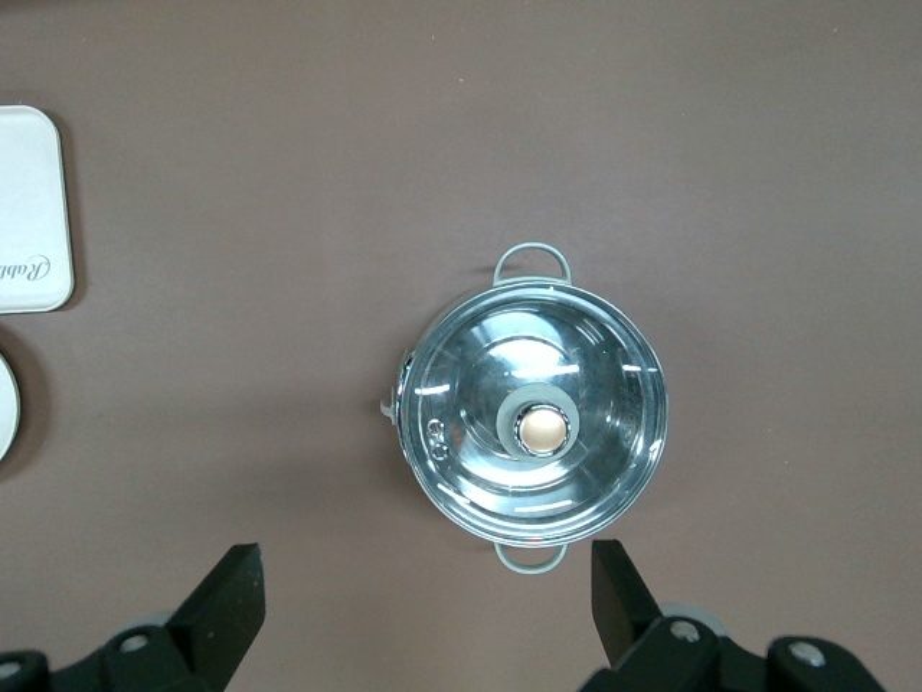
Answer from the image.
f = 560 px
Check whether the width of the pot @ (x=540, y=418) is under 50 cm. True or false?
True.

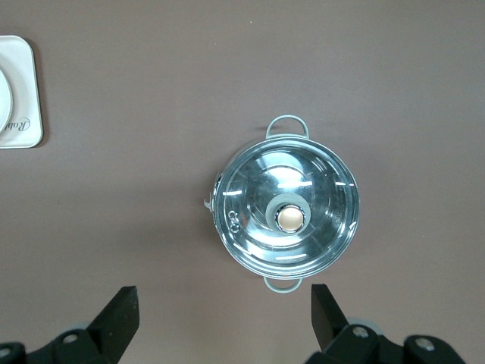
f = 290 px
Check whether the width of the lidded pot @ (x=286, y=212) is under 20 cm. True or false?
False.

